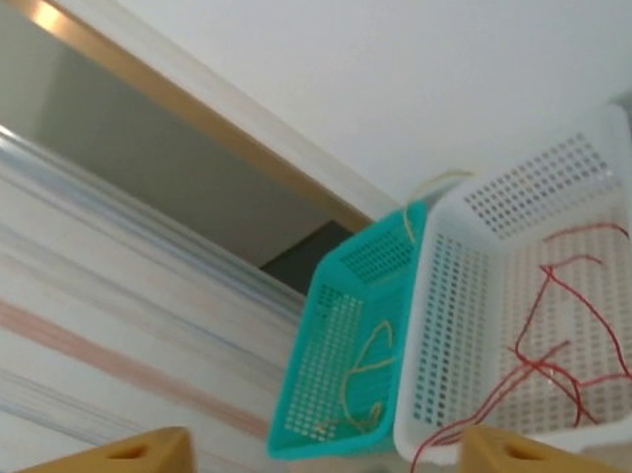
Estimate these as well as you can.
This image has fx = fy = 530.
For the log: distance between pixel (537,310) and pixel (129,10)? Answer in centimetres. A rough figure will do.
64 cm
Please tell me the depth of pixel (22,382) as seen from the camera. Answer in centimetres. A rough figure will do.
75 cm
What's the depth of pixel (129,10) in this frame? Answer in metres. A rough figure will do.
0.71 m
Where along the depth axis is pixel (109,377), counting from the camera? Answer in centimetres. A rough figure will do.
82 cm
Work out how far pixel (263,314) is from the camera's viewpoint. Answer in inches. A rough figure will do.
40 in
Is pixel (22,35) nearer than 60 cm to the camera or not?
no
